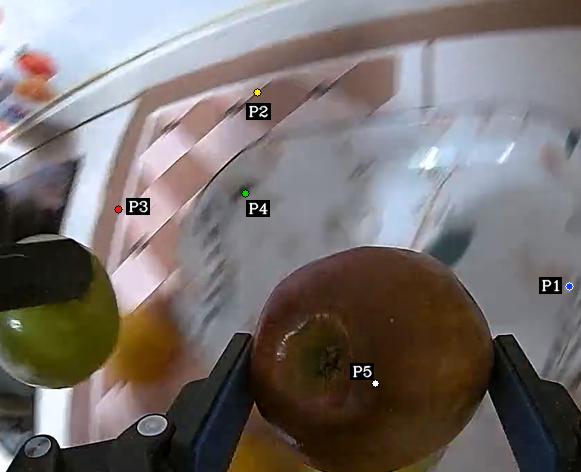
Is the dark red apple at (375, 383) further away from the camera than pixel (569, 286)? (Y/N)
N.
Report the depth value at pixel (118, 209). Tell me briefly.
Depth: 39.7 centimetres.
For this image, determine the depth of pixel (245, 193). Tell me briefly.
28.9 centimetres from the camera.
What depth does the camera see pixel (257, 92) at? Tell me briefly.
Roughly 34.0 centimetres from the viewpoint.
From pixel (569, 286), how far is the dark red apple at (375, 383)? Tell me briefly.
I'd say 14.6 centimetres.
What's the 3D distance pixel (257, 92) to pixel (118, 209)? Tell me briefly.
Somewhere around 18.0 centimetres.
